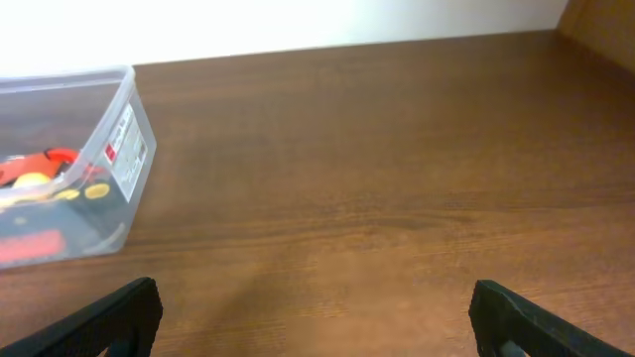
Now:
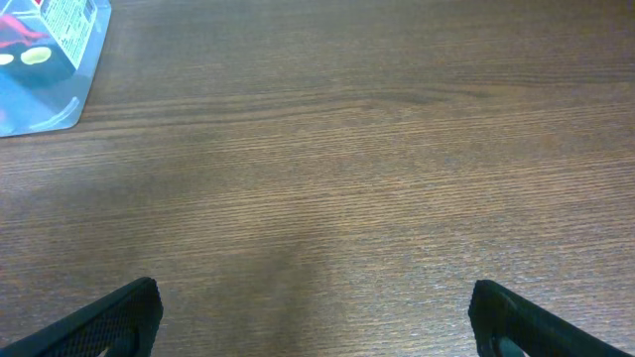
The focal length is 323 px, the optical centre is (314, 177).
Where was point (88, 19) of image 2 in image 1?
[140, 159]
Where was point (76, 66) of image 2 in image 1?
[128, 200]
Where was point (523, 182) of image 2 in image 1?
hidden
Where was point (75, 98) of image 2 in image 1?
[122, 224]
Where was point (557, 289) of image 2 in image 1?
out of view
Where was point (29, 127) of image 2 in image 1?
[82, 251]
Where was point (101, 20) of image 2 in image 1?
[149, 157]
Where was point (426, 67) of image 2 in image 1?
[417, 195]
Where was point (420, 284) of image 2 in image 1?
out of view
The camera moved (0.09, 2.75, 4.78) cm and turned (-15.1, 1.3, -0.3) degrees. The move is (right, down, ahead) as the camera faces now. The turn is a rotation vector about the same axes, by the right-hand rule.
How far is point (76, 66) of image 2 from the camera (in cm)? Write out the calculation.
In image 1: (128, 200)
Lens distortion: small
Corrected for the turn = (128, 200) rotated by (15.1, -1.3, 0.3) degrees = (115, 113)
Disparity in y = 113 - 66 = 47 px
Pixels from centre = 113 - 177 = -64 px
Depth = (focal length * move down - pixels from centre * move ahead) / disparity = (323 * 2.75 - (-64) * 4.78) / 47 = (888.25 - (-305.92)) / 47 = 1194.17 / 47 = 25.4 cm
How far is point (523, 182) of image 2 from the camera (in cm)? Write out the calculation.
In image 1: hidden, so can't triangulate
Depth ~ 21.8 cm
